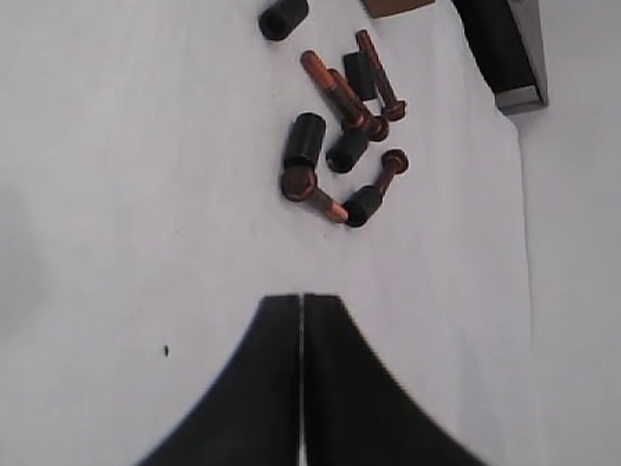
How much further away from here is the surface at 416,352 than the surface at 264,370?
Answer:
17.6 inches.
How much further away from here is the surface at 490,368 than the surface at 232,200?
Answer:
16.1 inches.
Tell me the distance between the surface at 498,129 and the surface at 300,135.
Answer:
25.5 inches.
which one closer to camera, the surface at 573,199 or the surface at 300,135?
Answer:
The surface at 300,135.
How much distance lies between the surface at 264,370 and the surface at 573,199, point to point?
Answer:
38.5 inches.
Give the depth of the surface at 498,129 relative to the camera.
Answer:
37.9 inches.
